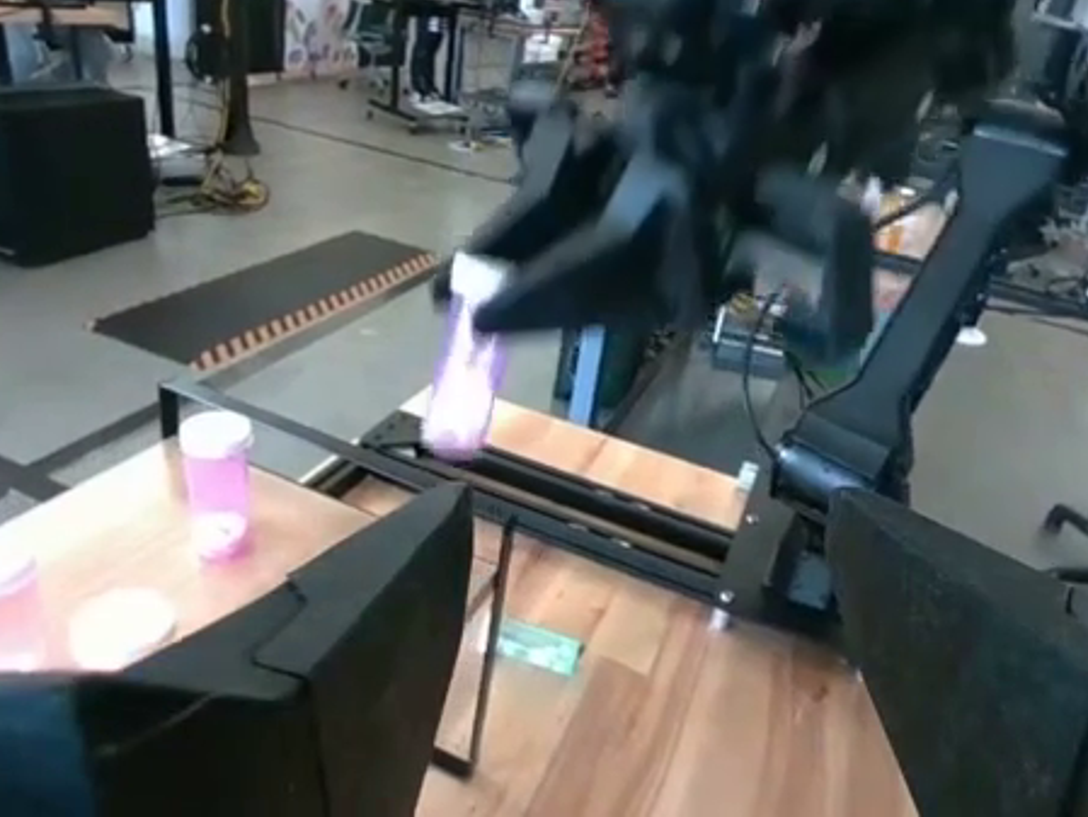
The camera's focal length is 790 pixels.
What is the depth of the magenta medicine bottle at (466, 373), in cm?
25.4
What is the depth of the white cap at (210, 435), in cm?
30.5
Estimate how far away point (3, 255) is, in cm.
289.1
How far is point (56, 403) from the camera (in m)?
2.124
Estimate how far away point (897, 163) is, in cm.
28.7
